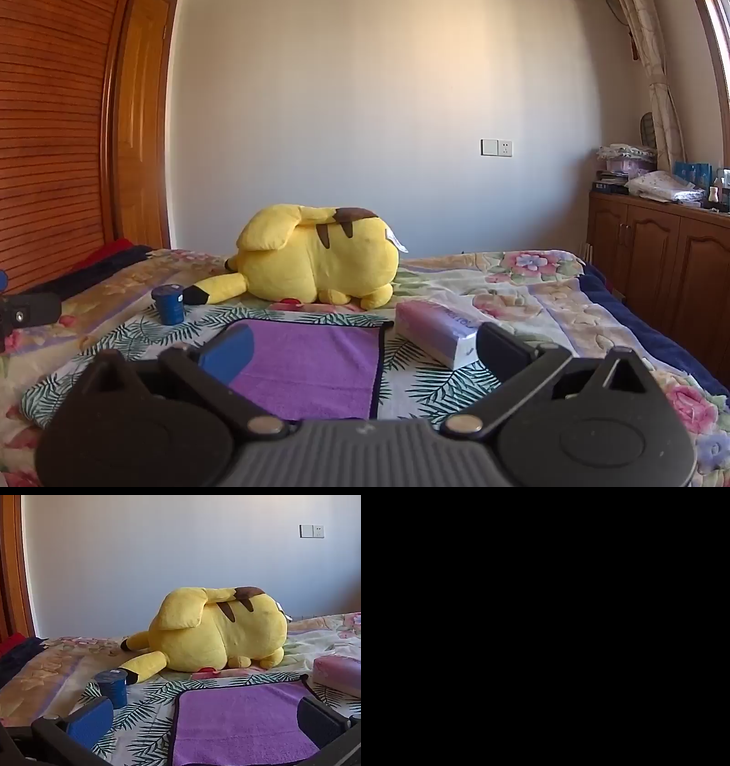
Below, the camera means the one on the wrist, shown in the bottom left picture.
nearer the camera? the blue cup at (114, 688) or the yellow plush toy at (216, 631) The blue cup.
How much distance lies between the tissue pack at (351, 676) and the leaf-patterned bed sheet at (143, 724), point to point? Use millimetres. 409 millimetres.
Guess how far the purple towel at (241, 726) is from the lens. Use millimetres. 457 millimetres.
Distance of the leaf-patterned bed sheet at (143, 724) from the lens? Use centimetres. 48.1 centimetres.
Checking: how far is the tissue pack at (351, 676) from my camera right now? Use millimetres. 518 millimetres.
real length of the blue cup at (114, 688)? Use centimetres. 8.0 centimetres.
